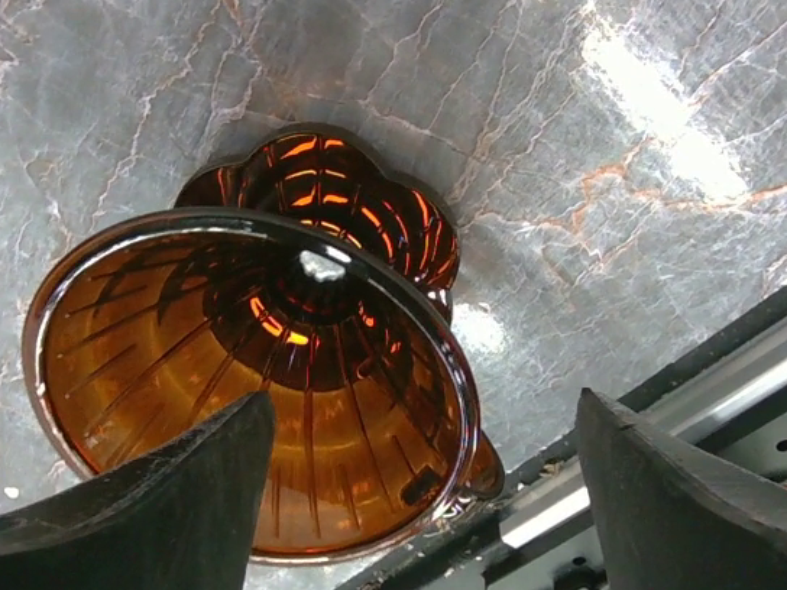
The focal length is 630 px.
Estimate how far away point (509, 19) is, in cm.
17.0
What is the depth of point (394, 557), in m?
0.308
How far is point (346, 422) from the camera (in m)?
0.193
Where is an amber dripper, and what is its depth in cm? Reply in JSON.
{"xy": [269, 289], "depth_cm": 21.0}
